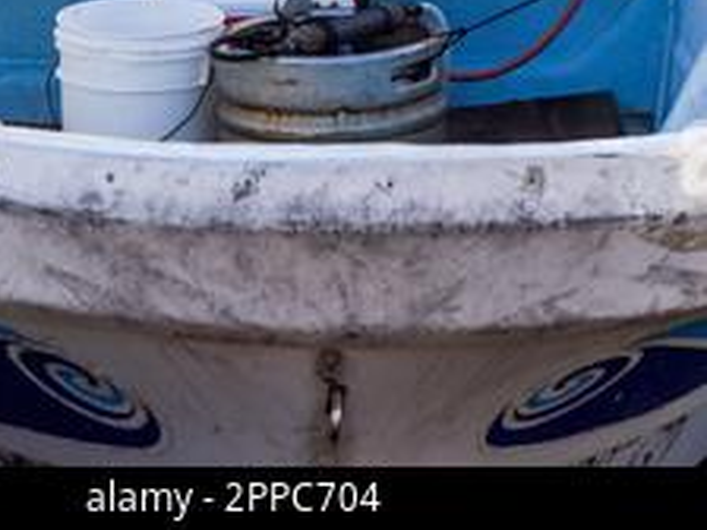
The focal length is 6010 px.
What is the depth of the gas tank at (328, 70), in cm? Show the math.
Edge pixels: (209, 70), (447, 70)
Real size ~ 39.6 cm
Apparent size = 447 - 209 = 238 px
Distance = focal length * real size / apparent size = 6010 * 39.6 / 238 = 1000.0 cm
